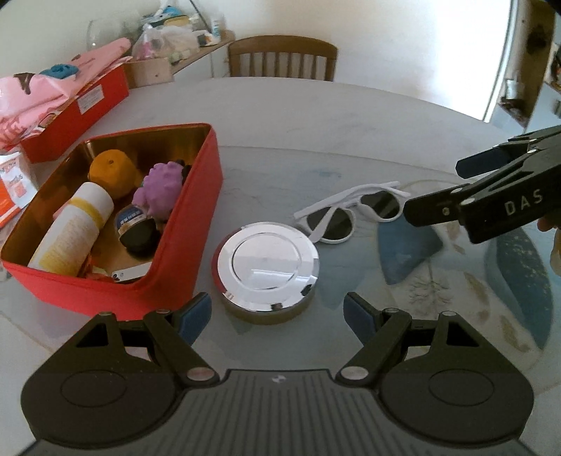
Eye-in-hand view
Query: If someone said the white-and-yellow bottle at <73, 231> is to the right of the purple toy in this photo, would they be right?
A. yes B. no
Result: B.
Query: If a tool must reach the white-and-yellow bottle at <73, 231> from the side not facing the purple toy, is that left or right, from the camera's view?
A. right B. left
Result: B.
